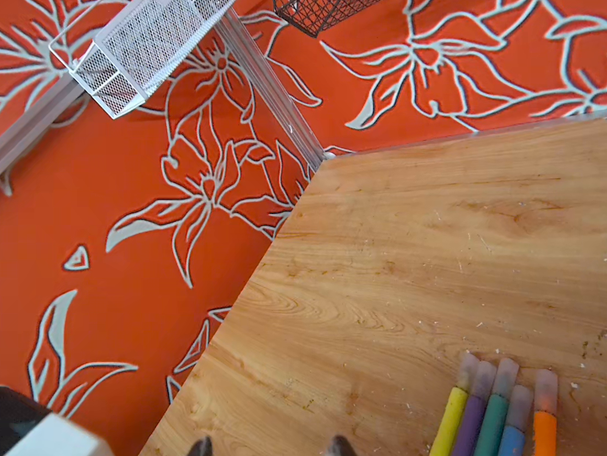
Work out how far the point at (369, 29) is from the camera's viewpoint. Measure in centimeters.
The camera is 60.6 cm from the point at (369, 29).
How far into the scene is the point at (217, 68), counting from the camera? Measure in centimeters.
That's 71.5 cm.
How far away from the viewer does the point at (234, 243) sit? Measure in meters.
Maybe 0.747 m.
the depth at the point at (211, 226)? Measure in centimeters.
71.0 cm.
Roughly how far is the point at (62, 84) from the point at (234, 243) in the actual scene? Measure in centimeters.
Roughly 38.4 cm.
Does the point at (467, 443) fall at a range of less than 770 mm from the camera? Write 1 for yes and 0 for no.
1
